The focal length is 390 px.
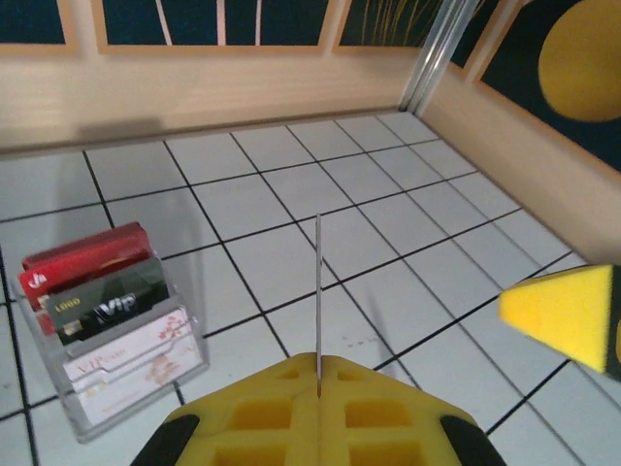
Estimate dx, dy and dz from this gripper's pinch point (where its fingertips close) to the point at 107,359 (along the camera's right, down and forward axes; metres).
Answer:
(-0.146, 0.055, 0.180)

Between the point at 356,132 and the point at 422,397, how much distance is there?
2.116 ft

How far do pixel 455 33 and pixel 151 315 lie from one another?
718 mm

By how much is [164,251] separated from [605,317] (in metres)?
0.372

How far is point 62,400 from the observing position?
280mm

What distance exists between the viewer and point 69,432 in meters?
0.277

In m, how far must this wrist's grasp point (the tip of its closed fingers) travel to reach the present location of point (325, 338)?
0.298

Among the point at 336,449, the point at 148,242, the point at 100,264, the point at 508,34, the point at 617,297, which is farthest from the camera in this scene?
the point at 508,34

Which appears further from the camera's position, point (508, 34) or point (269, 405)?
point (508, 34)

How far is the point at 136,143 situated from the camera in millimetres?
513

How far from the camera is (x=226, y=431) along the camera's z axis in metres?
0.060

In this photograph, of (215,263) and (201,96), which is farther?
(201,96)

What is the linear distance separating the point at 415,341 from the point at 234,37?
45.7 cm

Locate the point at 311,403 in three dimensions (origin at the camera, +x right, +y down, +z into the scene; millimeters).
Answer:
(1, 30, 69)

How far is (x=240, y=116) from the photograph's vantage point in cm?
61.8

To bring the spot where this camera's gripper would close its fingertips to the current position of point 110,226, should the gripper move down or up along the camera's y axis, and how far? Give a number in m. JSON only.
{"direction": "up", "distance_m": 0.043}

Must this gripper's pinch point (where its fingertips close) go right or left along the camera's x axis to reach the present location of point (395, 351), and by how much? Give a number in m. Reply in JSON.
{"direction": "right", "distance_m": 0.087}

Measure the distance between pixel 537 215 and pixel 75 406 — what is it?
0.718 m

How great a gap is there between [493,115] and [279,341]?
59.1cm

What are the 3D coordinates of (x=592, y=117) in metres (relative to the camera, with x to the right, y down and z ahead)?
(0.435, -0.180, 0.582)

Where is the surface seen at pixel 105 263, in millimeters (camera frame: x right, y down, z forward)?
(-160, 22, 301)

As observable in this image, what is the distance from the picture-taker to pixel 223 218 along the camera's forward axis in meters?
0.458

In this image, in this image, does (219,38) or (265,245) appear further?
(219,38)

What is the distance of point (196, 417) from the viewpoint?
64 mm

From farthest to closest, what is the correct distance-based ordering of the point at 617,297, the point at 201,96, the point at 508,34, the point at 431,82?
the point at 431,82
the point at 508,34
the point at 201,96
the point at 617,297

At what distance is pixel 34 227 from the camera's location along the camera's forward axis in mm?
386

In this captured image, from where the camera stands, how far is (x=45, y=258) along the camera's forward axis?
0.279m
